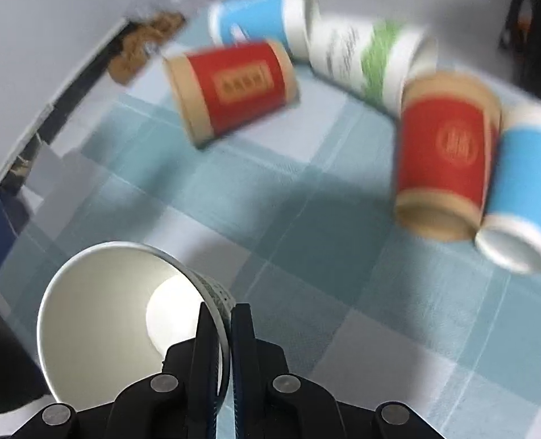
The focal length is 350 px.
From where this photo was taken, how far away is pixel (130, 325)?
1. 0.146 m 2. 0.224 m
1.
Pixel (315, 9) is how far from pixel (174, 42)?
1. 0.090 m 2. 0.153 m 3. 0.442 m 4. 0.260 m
2.
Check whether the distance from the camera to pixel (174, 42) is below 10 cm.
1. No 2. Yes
1.
